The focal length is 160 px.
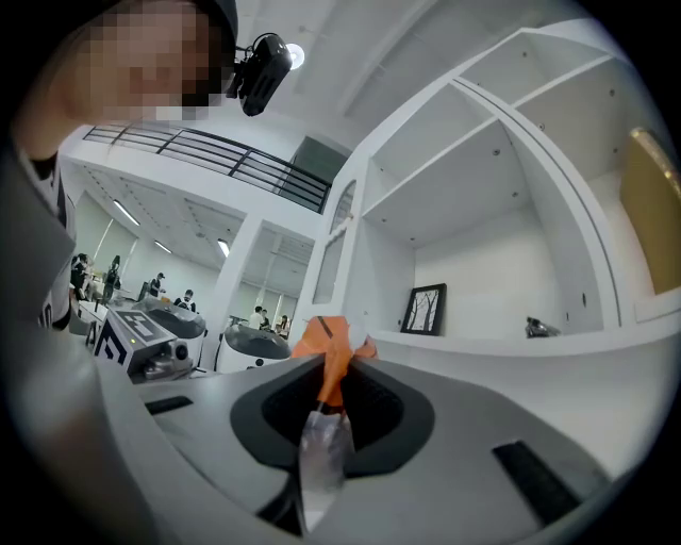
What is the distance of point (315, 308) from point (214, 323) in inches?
58.75

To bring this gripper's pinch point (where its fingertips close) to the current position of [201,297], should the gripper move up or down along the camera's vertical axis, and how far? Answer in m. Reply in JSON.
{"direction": "down", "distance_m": 0.847}

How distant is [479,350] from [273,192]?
9.062 feet

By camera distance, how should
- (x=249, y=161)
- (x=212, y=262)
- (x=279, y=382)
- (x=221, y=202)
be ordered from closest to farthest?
(x=279, y=382)
(x=221, y=202)
(x=249, y=161)
(x=212, y=262)

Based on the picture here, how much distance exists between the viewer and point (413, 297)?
43.7cm

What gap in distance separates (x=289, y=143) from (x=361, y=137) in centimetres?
136.6

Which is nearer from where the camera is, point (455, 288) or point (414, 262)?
point (455, 288)

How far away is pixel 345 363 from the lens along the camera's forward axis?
10.1cm

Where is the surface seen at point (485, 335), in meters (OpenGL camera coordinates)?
(0.297, -0.135, -0.250)

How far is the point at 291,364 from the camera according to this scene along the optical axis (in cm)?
8.8

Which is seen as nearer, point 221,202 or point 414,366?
point 414,366

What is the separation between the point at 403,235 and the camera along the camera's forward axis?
18.18 inches

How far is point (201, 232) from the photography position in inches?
115.11

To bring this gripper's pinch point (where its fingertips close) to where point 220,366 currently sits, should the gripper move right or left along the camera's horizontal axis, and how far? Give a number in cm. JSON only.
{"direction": "left", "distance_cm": 75.8}

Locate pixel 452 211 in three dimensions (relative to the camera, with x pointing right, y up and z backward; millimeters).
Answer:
(265, 140, -325)

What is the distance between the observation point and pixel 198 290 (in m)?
4.252

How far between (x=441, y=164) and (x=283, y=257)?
313.5cm

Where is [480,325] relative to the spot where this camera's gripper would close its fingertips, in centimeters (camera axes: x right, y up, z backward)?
(30.2, -6.4, -16.1)

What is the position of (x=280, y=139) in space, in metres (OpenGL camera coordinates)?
(-1.172, 2.512, -2.488)

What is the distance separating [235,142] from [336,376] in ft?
11.387

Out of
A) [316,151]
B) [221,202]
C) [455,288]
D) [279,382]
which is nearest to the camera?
[279,382]

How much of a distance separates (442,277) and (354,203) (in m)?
0.333

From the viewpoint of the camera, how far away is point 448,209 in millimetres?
324

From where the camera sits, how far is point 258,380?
0.063 meters

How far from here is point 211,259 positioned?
14.035 feet

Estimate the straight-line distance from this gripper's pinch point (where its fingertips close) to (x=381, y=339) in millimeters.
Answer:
161

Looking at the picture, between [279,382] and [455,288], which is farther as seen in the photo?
[455,288]
